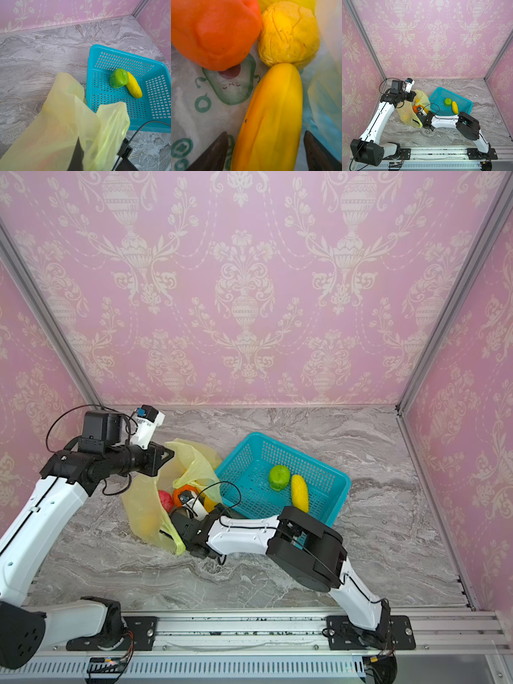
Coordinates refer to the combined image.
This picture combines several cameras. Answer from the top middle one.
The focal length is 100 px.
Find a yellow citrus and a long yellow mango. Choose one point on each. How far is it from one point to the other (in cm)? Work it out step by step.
Yellow citrus: at (288, 34), depth ≈ 8.8 cm
Long yellow mango: at (270, 116), depth ≈ 7.4 cm
Difference in the image plane ≈ 6.5 cm
Depth difference = 8.8 - 7.4 = 1.4 cm
Total distance = √(difference in the image plane² + depth difference²) = √(6.5² + 1.4²) = 6.6 cm
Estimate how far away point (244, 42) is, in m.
0.079
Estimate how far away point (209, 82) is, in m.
0.108
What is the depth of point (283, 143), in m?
0.071
